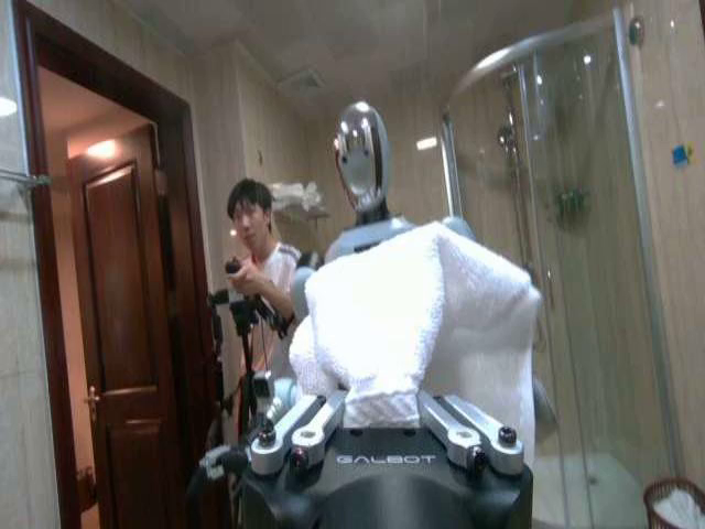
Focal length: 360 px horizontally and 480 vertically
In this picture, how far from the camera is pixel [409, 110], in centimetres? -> 266.1 centimetres.
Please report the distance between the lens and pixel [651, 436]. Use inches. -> 65.7 inches.
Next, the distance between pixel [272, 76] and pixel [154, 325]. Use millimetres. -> 1289 millimetres.
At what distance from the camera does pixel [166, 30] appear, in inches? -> 67.7 inches.
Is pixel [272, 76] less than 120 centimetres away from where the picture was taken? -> No.
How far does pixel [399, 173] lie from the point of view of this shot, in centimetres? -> 273.3 centimetres.
